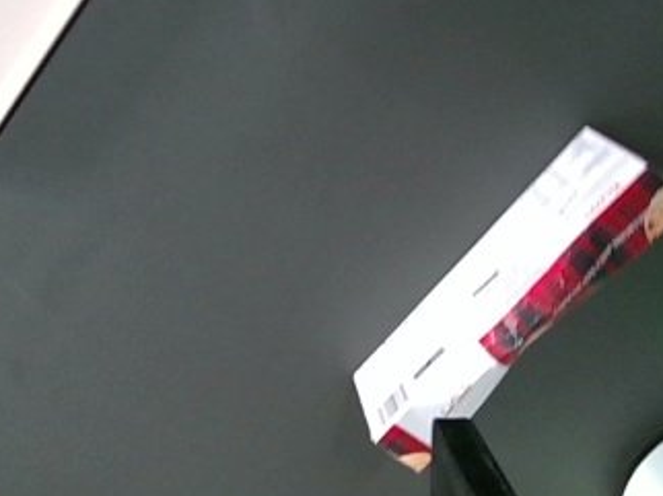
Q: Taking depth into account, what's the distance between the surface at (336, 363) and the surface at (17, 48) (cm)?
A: around 30.8cm
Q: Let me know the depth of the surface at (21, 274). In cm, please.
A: around 52.4cm
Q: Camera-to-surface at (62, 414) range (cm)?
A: around 57.1cm
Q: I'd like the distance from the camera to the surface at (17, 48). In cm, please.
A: around 46.8cm
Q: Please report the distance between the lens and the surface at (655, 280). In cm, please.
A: around 60.4cm
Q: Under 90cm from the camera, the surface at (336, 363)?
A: yes
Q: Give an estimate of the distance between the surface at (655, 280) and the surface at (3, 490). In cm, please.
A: around 50.0cm
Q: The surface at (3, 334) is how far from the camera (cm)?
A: around 53.9cm
